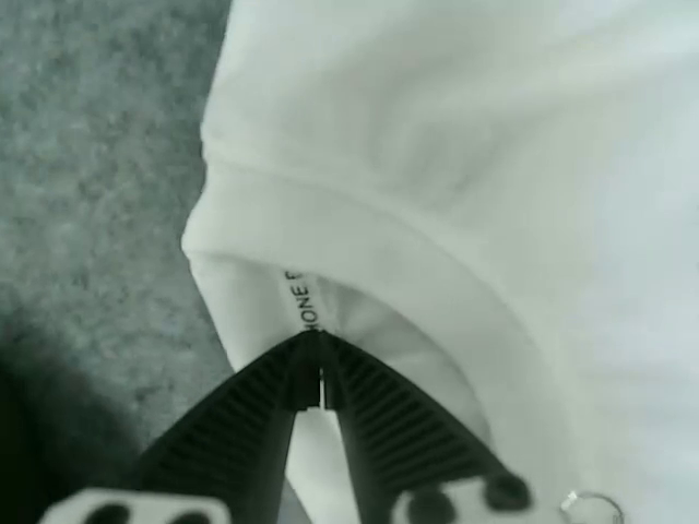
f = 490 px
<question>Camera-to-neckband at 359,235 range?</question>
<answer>around 14cm</answer>
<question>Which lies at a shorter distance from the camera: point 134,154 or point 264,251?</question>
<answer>point 134,154</answer>
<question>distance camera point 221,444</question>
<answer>around 11cm</answer>
